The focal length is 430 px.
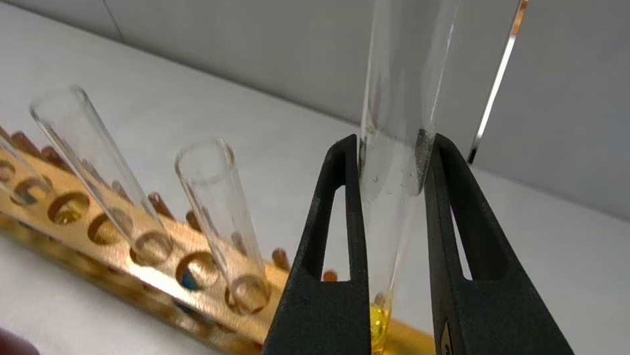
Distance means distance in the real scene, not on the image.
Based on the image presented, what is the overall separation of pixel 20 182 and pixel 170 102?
19.0cm

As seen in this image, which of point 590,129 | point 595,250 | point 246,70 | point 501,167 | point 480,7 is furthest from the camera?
point 246,70

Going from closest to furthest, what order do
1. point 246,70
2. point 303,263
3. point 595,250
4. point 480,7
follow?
point 303,263 < point 480,7 < point 595,250 < point 246,70

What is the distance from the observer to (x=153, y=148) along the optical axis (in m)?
0.40

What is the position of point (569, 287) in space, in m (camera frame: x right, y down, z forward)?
(0.184, 0.080, 0.297)

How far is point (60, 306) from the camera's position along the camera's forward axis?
316 mm

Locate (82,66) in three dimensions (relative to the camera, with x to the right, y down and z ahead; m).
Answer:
(-0.246, -0.118, 0.481)

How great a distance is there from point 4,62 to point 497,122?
0.51 meters

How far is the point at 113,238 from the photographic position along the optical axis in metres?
0.25

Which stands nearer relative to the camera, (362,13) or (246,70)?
(362,13)

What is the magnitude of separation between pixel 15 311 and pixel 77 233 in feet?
0.39

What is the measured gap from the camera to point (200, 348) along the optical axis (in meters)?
0.29

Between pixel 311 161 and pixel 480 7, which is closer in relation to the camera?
pixel 480 7

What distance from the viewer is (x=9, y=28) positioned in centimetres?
53.1

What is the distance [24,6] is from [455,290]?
0.63 meters

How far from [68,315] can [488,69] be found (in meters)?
0.33

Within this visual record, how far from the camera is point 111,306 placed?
31.3 centimetres

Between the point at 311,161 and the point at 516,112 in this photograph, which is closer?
the point at 516,112

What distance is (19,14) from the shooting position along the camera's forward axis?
550mm

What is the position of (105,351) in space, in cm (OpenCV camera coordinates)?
(-13.5, 11.2, 29.6)

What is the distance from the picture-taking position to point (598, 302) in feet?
0.95

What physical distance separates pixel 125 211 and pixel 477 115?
0.25m

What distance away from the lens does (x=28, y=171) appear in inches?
10.78
